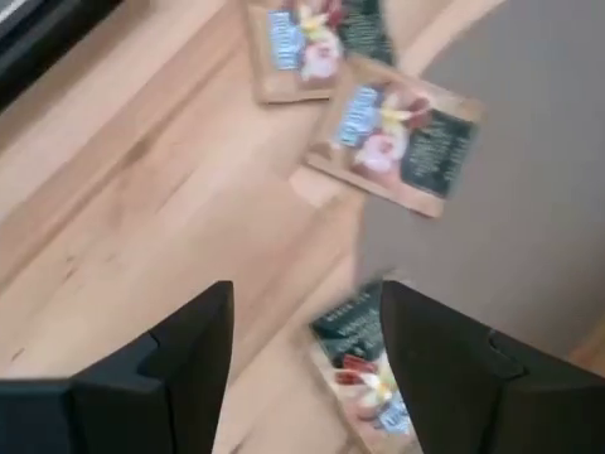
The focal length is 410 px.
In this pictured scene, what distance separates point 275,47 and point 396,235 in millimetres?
118

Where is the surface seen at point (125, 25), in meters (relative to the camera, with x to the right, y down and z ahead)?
(-0.094, -0.107, 0.210)

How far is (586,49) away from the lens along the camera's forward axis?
24.3 centimetres

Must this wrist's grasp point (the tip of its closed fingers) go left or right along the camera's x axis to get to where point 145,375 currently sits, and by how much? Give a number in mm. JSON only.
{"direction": "left", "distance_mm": 25}

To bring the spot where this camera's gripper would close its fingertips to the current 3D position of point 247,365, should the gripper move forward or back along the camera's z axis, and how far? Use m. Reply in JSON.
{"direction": "forward", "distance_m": 0.086}

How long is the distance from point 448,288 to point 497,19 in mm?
154

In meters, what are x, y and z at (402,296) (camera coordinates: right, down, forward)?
(0.023, 0.016, 0.096)

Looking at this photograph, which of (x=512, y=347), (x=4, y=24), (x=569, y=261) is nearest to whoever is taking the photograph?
(x=512, y=347)

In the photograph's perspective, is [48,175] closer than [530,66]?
Yes

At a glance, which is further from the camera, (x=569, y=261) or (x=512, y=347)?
(x=569, y=261)

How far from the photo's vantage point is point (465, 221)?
0.220 metres

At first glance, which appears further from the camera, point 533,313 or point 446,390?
point 533,313

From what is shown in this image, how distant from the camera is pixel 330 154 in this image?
214mm

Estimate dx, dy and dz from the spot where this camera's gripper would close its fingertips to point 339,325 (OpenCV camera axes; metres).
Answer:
(0.016, 0.029, 0.093)

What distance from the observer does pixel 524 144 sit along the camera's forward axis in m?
0.230

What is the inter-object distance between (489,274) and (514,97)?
0.325 feet

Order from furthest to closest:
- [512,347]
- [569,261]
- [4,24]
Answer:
[569,261] → [4,24] → [512,347]

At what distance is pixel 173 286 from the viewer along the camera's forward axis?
196mm

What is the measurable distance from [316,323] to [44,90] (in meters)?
0.183

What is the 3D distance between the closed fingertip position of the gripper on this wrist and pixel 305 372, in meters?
0.103

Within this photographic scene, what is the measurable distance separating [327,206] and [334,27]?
0.097m

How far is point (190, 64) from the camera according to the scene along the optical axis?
21.2cm

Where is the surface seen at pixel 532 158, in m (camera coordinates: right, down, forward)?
(0.124, -0.037, 0.230)

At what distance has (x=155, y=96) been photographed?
20.7cm

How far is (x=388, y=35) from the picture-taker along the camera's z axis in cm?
22.7

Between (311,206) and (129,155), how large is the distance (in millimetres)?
97

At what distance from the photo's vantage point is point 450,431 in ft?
0.247
